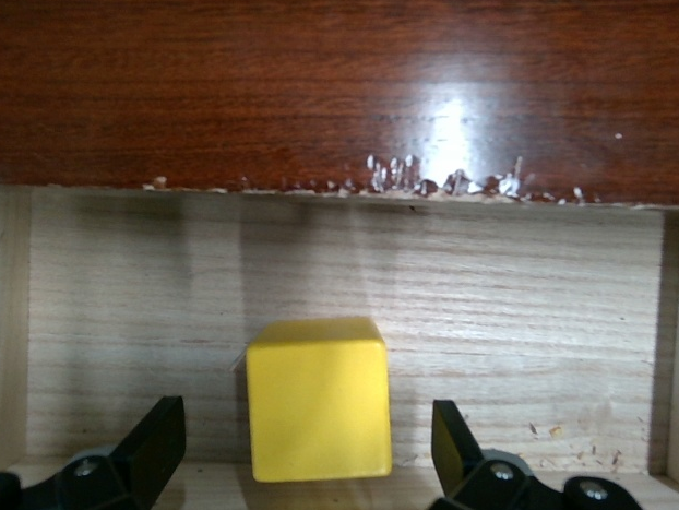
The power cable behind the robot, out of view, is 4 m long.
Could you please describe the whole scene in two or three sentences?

A yellow block sits inside a pale wooden compartment that looks like an open drawer, with two black gripper fingers reaching in from the bottom edge on either side of it. Across the top is a glossy reddish-brown wooden surface with a chipped lower edge. A few small chips or flakes lie on the pale wood at the lower right.

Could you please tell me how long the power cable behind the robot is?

The power cable is 4 m long.

From the camera, how far is the yellow block at pixel column 317, row 399?

147 mm.

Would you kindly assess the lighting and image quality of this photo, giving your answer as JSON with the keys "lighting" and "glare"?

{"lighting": "uneven, with soft shadows inside the compartment", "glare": "a bright reflection on the glossy surface at the top"}

What's the camera's distance to point column 337, row 145?

108 mm.

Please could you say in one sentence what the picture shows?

The picture shows a yellow block in a light wooden compartment, between the two black fingers of a gripper.

Could you estimate how far point column 108, row 467 is from the camera?

107 mm.

